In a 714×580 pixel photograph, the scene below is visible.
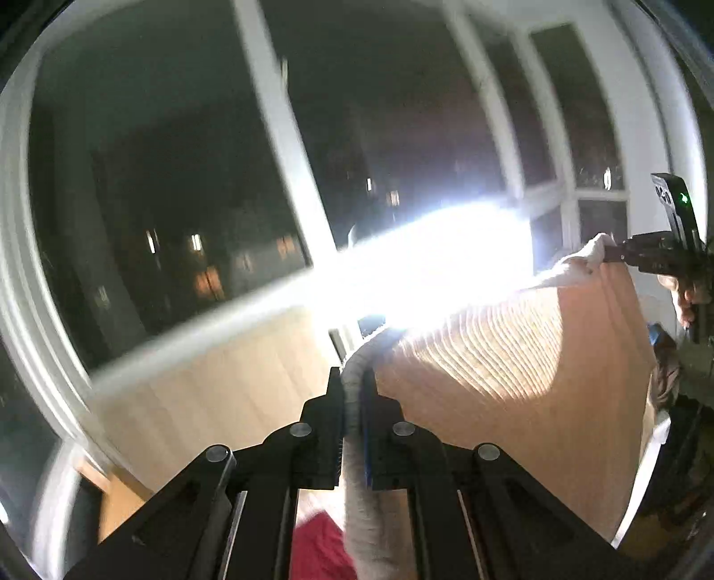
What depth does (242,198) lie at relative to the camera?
53.3cm

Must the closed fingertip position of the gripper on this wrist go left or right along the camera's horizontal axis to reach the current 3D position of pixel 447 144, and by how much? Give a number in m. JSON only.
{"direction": "right", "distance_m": 0.298}

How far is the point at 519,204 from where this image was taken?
0.912 metres

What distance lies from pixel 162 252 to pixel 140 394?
0.327m

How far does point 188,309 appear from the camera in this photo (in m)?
0.526

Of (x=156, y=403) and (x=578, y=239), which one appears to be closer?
(x=156, y=403)

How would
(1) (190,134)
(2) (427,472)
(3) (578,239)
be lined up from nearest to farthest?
(2) (427,472)
(1) (190,134)
(3) (578,239)

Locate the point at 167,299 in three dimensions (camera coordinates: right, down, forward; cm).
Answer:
(-41.0, -0.2, 50.4)

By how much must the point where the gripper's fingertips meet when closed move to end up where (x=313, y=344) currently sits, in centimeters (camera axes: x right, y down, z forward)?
(-9.2, 6.4, 47.9)

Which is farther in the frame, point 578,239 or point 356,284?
point 578,239

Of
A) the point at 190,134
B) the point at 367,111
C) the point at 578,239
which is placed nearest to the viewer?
the point at 190,134

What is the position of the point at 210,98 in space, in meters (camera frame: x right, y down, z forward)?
(-0.331, -0.466, 0.440)

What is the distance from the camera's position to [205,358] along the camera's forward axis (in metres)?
0.517

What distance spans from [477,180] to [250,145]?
0.729m

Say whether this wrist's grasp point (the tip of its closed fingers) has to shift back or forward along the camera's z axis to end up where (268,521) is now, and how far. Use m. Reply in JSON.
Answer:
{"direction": "back", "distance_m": 0.088}

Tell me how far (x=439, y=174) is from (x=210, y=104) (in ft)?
2.186

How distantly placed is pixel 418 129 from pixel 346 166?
282 mm

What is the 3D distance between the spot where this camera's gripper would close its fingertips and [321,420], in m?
0.050

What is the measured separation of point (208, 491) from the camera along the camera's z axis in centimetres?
4.6

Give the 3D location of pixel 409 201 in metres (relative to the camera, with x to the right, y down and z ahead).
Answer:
(0.155, -0.274, 0.722)

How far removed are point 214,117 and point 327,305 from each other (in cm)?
51.9

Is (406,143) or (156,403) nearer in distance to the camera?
(156,403)

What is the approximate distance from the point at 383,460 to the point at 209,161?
0.632m

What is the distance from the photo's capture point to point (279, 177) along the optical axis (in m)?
0.554

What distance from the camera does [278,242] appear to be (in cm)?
58.4

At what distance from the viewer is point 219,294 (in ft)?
1.806

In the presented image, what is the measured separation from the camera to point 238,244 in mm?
550
